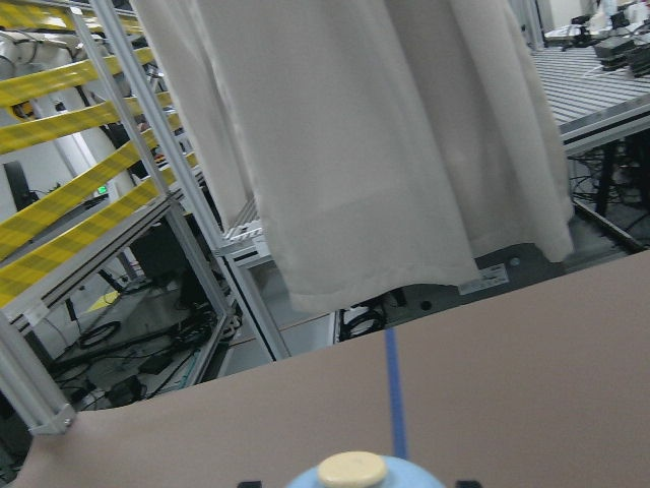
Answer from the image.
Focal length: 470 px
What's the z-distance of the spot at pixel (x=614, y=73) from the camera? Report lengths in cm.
114.7 cm
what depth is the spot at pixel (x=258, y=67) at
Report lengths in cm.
96.1 cm
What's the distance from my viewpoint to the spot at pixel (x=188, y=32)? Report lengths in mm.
1289 mm
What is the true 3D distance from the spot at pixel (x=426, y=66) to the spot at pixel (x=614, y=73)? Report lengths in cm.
54.3 cm
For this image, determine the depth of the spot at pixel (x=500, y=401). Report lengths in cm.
34.5 cm
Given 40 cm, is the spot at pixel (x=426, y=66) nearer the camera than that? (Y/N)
N
